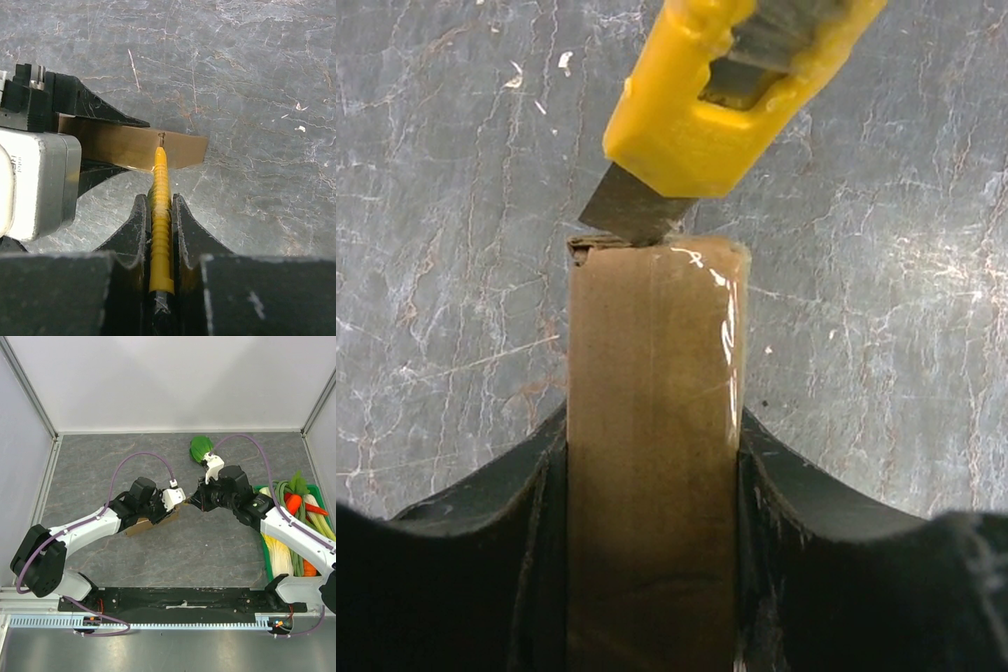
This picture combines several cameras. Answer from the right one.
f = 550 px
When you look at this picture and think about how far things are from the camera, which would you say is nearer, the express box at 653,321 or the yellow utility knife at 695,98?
the yellow utility knife
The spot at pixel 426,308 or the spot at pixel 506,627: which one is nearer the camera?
the spot at pixel 506,627
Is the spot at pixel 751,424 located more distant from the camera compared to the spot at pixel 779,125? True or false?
true
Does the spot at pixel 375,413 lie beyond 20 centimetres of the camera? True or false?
true
